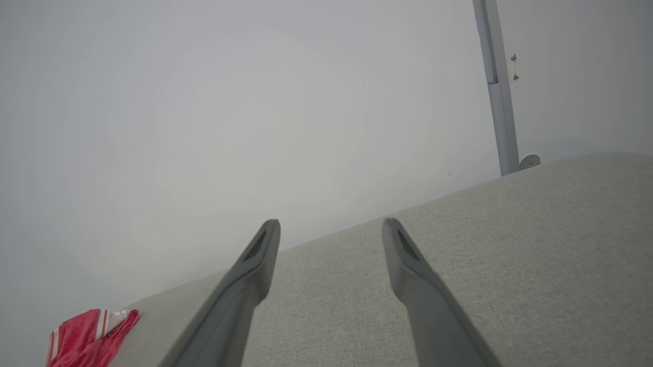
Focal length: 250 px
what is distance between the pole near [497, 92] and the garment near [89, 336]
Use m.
0.872 m

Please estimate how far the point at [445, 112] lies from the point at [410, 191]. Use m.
0.169 m

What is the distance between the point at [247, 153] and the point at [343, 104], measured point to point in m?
0.215 m

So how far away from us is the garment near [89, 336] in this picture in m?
0.409 m

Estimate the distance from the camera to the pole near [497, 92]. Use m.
0.489 m

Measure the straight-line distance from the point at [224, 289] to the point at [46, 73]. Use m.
0.693 m

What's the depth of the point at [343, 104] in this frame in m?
0.472 m

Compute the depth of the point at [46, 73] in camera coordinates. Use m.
0.462 m

